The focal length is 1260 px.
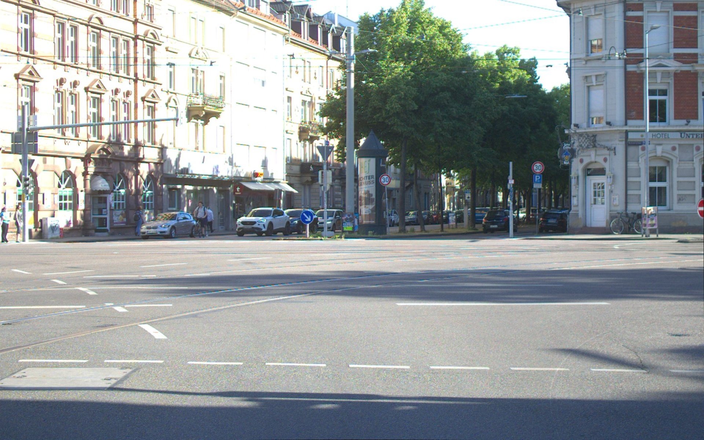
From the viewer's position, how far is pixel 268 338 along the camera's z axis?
508 inches

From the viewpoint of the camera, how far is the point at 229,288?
1961cm

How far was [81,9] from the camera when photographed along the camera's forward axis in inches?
2613

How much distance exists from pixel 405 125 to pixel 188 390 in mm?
58658

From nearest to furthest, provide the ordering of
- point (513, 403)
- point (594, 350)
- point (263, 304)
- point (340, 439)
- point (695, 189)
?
point (340, 439) < point (513, 403) < point (594, 350) < point (263, 304) < point (695, 189)

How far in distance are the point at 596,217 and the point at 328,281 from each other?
39.9m

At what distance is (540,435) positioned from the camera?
8025mm

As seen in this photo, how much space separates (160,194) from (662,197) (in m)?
31.2

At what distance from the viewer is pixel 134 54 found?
7215 centimetres

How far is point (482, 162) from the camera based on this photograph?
78880 millimetres

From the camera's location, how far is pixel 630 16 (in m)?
57.5

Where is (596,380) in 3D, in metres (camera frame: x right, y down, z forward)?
(2.05, 1.36, 10.43)

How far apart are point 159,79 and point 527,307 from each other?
60257 millimetres

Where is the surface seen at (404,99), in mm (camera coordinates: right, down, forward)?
(2918, -6060, 66121)

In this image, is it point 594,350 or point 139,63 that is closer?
point 594,350

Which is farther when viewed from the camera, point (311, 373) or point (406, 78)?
point (406, 78)

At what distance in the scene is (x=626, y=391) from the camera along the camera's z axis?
9848mm

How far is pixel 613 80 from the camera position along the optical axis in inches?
2295

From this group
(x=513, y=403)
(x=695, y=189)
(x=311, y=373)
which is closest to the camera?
(x=513, y=403)

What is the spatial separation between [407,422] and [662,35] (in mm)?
52091

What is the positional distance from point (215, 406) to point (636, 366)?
14.4 feet

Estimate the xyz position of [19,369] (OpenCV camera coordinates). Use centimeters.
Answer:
(-272, 126, 1035)

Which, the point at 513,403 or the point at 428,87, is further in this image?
the point at 428,87
